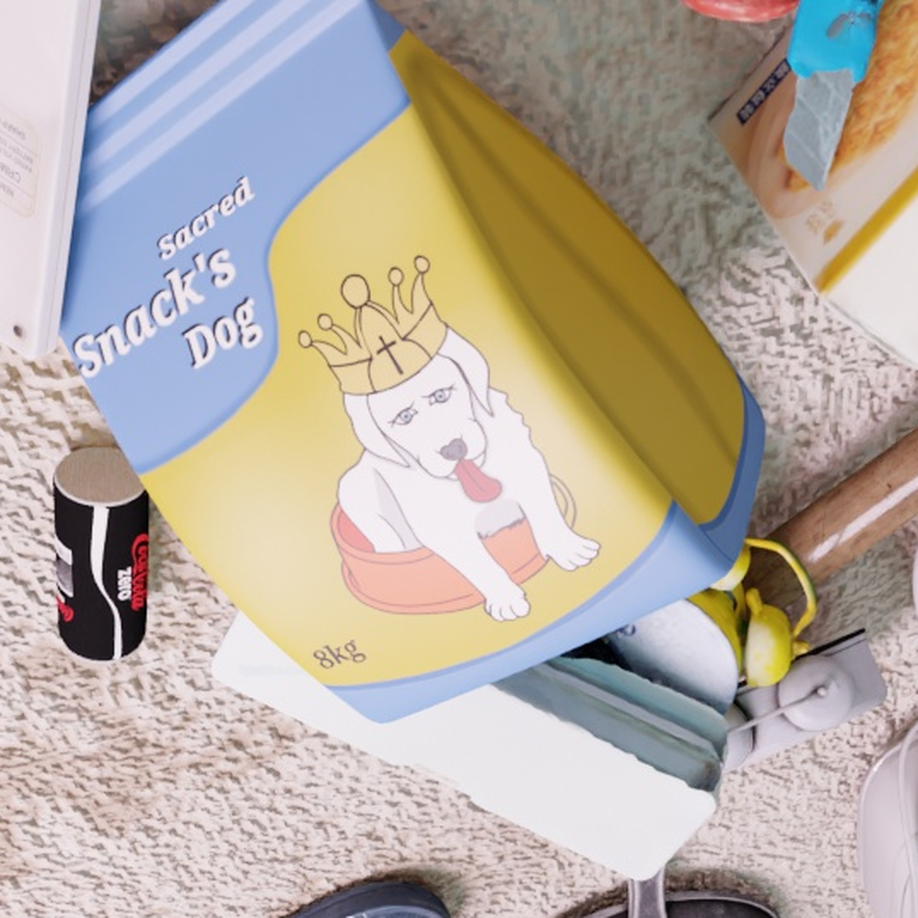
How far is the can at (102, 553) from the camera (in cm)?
56.3
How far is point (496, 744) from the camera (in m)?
0.58
